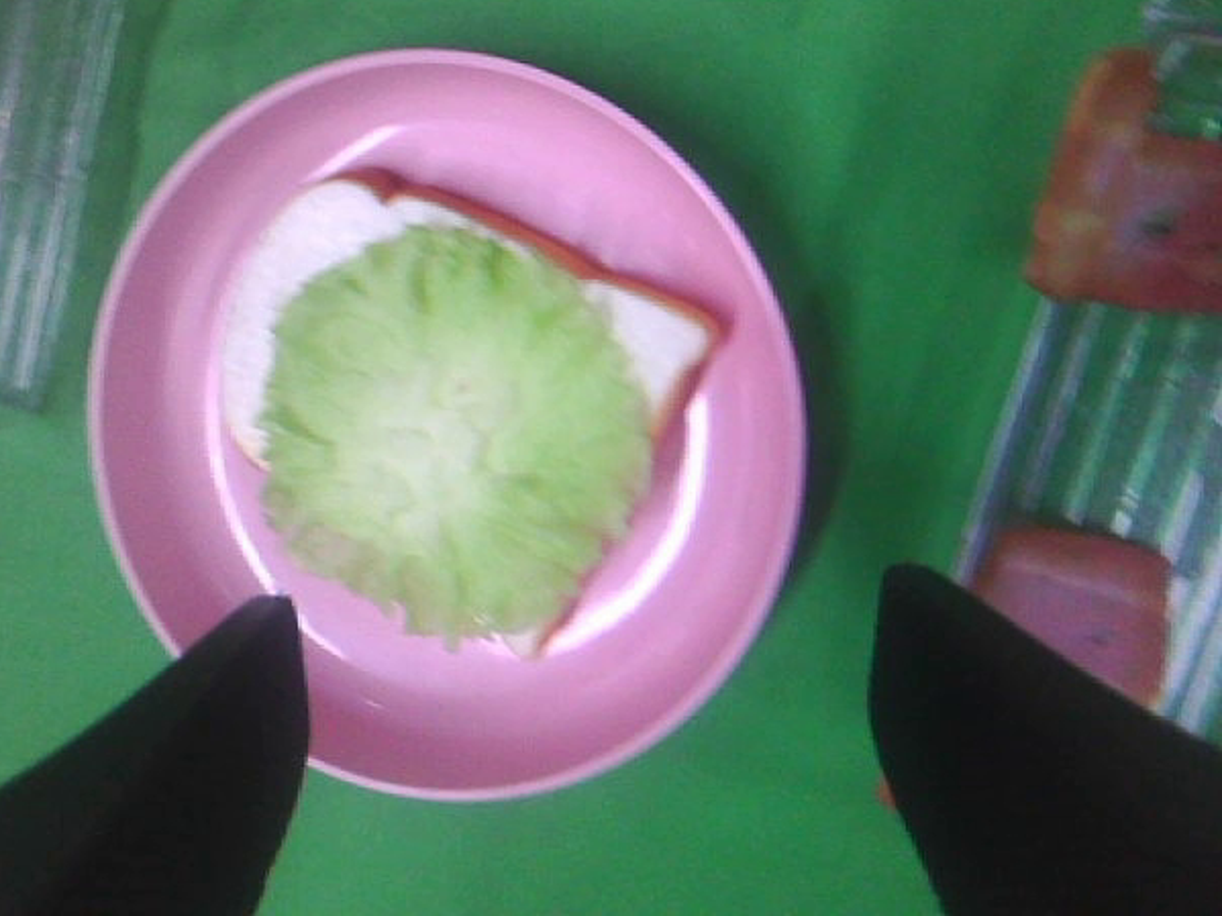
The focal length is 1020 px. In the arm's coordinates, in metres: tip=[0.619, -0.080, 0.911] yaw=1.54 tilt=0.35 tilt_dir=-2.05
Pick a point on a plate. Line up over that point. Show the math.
Plate: pixel (417, 717)
Where the gripper would land: (743, 383)
Gap right in the image ~ -0.091 m
Gap up in the image ~ -0.107 m
Image right, in the arm's axes = (cos(yaw), sin(yaw)) = (cos(1.54), sin(1.54)) = (0.031, 1.000)
Image up, in the arm's axes = (-sin(yaw), cos(yaw)) = (-1.000, 0.031)
Move = gap right * image right + gap up * image up = -0.091 * (0.031, 1.000) + (-0.107) * (-1.000, 0.031) = (0.104, -0.094) m
Target = tip + move = (0.619, -0.080) + (0.104, -0.094) = (0.723, -0.174) m
Length of the move = sqrt(0.104**2 + (-0.094)**2) = 0.140 m
Lined up before the move (within 0.02 m)? 0.140 >= 0.02, so no
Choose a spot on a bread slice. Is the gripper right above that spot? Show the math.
Bread slice: pixel (345, 213)
Where the gripper would land: (743, 383)
Gap right in the image ~ -0.109 m
Gap up in the image ~ 0.043 m
Image right, in the arm's axes = (cos(yaw), sin(yaw)) = (cos(1.54), sin(1.54)) = (0.031, 1.000)
Image up, in the arm's axes = (-sin(yaw), cos(yaw)) = (-1.000, 0.031)
Move = gap right * image right + gap up * image up = -0.109 * (0.031, 1.000) + 0.043 * (-1.000, 0.031) = (-0.046, -0.108) m
Target = tip + move = (0.619, -0.080) + (-0.046, -0.108) = (0.573, -0.188) m
Length of the move = sqrt((-0.046)**2 + (-0.108)**2) = 0.117 m
Lined up (within 0.02 m)? 0.117 >= 0.02, so no
